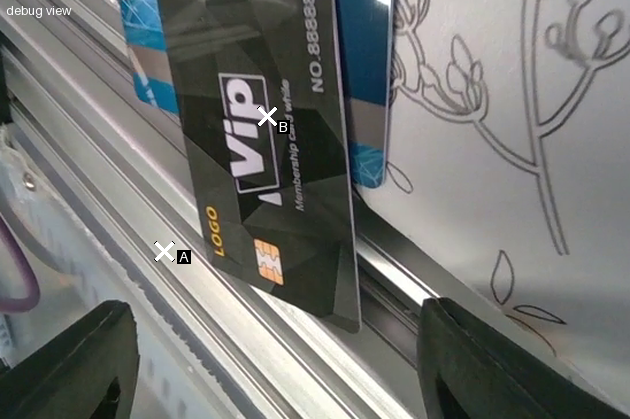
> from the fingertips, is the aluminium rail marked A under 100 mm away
yes
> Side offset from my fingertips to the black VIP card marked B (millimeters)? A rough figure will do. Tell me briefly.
4 mm left, more or less.
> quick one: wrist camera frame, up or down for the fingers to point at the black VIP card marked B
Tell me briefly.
Up, toward the black VIP card marked B.
